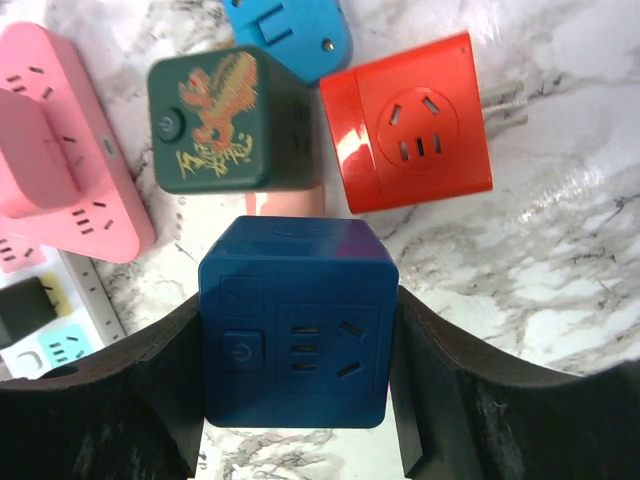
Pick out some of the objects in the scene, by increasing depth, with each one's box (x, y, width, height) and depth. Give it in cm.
blue plastic socket: [199, 217, 199, 211], 11.4 cm
red socket adapter: [320, 33, 173, 181], 15.0 cm
dark green cube: [148, 46, 170, 148], 15.2 cm
blue plastic socket: [224, 0, 129, 84], 19.3 cm
pink plastic adapter: [246, 184, 79, 33], 21.2 cm
pink power strip: [0, 23, 155, 249], 23.0 cm
white power strip: [0, 246, 125, 133], 28.8 cm

